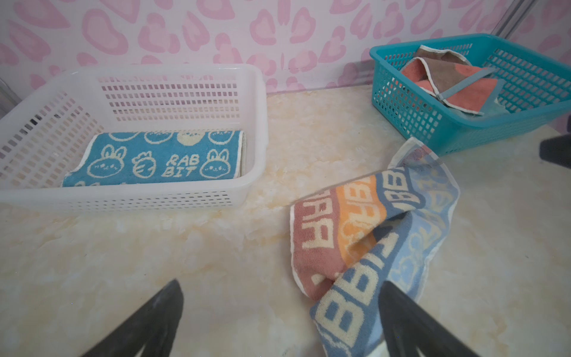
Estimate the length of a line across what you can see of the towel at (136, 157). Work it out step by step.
True span ≈ 25.9 cm
Edges: (81, 160), (240, 152)
Span in pixels = √((240 − 81)² + (160 − 152)²) = 159 px
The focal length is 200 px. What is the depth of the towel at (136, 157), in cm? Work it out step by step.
Depth = focal length × true span ÷ span in pixels = 200 × 25.9 ÷ 159 = 32.6 cm
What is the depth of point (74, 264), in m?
0.262
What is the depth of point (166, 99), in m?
0.389
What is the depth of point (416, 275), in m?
0.246
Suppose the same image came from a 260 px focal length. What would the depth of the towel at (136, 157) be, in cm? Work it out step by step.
Depth = focal length × true span ÷ span in pixels = 260 × 25.9 ÷ 159 = 42.4 cm
